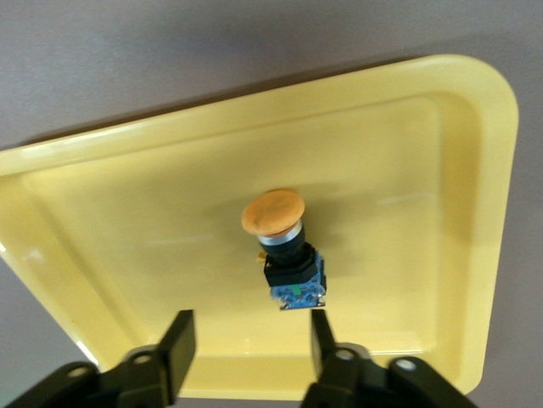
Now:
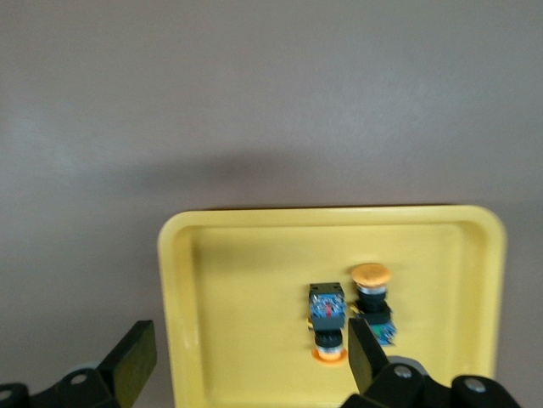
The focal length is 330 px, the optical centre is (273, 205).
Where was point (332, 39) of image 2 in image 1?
out of view
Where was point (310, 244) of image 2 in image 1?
[178, 173]
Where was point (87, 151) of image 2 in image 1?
out of view
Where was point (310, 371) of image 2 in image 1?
[242, 326]
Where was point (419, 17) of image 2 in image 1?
out of view
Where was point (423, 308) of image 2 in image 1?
[382, 242]
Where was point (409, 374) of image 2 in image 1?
on the gripper
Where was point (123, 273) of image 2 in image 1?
out of view
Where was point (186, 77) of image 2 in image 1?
out of view
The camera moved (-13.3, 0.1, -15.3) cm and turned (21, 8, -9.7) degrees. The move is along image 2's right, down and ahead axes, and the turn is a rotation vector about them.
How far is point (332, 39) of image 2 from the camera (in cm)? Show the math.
In image 1: out of view, so can't triangulate
Depth by eye ≈ 31.3 cm
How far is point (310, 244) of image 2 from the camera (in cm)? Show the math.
In image 1: (178, 173)
Lens distortion: small
Corrected for the turn = (178, 173) rotated by (-21, -8, 9.7) degrees = (119, 276)
Shift in x = 119 - 310 = -191 px
Pixels from centre = 119 - 273 = -154 px
Depth = (focal length × move right - pixels from centre × move ahead) / shift = (330 × (-13.3) - (-154) × (-15.3)) / (-191) = (-4389 - 2356.2) / (-191) = -6745.2 / (-191) = 35.3 cm
